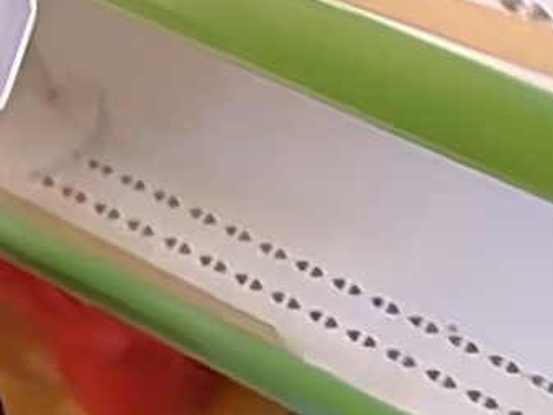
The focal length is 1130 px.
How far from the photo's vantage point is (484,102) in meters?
0.352

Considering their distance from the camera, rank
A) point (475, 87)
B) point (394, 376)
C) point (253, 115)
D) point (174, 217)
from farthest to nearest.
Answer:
point (253, 115) > point (174, 217) > point (394, 376) > point (475, 87)

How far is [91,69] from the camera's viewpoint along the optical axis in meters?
0.758

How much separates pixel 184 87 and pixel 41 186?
0.117 meters

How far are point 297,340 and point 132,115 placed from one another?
21.8cm

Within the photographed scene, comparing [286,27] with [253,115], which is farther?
[253,115]

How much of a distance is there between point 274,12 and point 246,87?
364mm

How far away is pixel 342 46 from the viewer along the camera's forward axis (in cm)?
37.3

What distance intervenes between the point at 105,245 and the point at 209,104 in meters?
0.141

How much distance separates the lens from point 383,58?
366 millimetres

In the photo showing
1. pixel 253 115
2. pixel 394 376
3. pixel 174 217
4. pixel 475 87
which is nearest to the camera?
pixel 475 87

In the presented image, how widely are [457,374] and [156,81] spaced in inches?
11.55

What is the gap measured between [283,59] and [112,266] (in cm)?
29.8

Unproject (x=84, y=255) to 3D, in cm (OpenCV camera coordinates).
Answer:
(-10.9, 2.8, 66.3)

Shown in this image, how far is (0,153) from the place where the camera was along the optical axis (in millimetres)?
724

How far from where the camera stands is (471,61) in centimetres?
35.2

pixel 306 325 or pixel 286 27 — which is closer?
pixel 286 27

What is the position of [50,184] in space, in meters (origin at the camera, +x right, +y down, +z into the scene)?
(-0.134, -0.013, 0.698)

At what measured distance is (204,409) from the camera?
0.785 m

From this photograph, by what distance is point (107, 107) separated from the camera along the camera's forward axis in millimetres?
753

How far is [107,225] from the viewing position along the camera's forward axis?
678 millimetres

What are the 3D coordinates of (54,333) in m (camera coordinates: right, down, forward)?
(-0.167, 0.096, 0.874)
